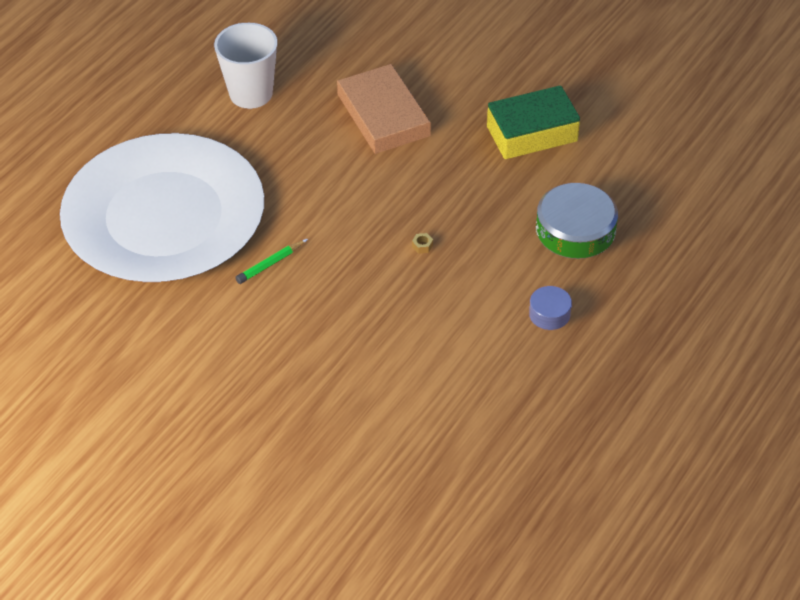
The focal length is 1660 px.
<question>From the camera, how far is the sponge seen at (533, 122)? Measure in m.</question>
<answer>around 1.83 metres</answer>
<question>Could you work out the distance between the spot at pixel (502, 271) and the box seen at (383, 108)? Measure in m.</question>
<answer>around 0.26 metres</answer>
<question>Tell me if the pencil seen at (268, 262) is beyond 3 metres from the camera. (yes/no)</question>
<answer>no</answer>
